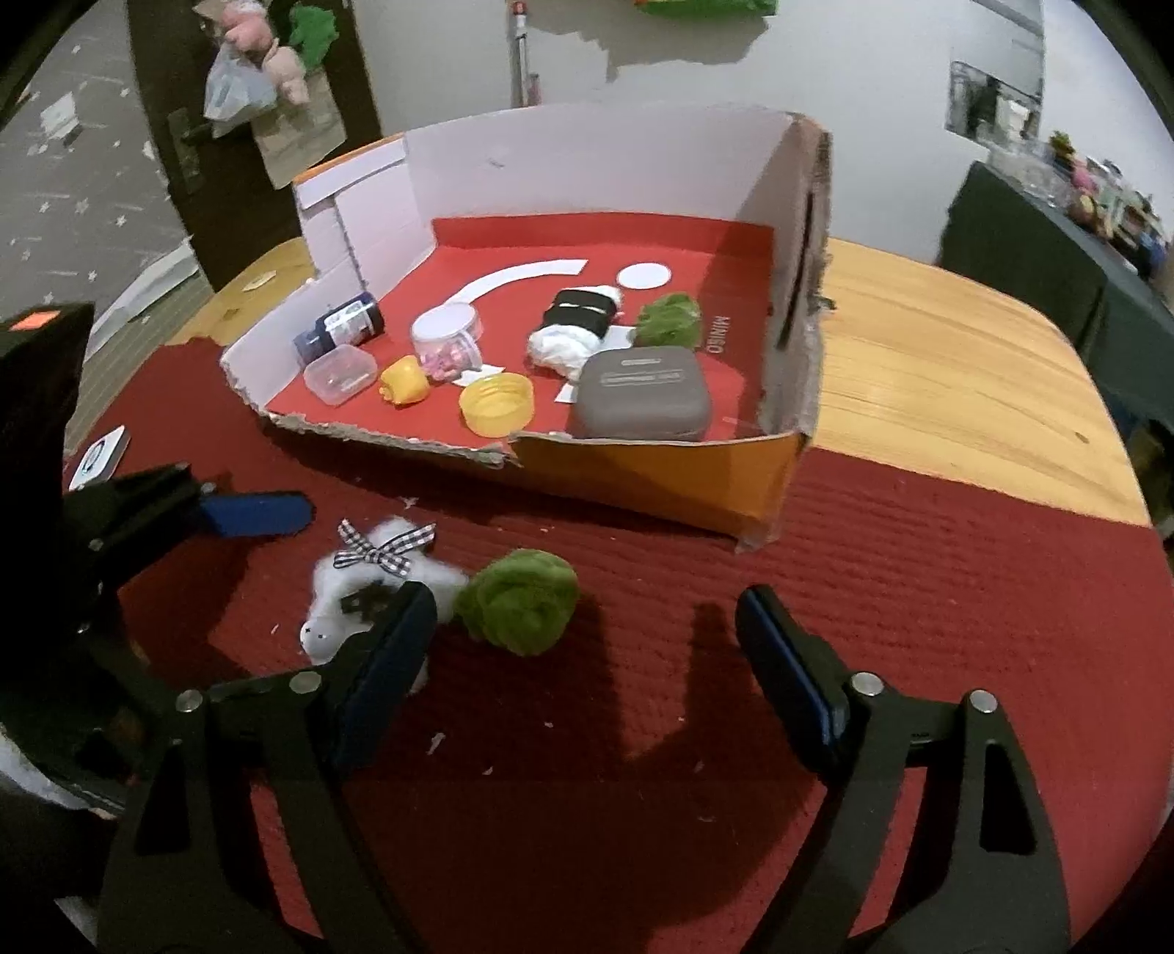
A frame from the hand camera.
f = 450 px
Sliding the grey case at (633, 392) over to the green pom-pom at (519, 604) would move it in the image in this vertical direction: down.
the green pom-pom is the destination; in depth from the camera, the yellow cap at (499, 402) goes closer
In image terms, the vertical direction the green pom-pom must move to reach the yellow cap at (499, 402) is up.
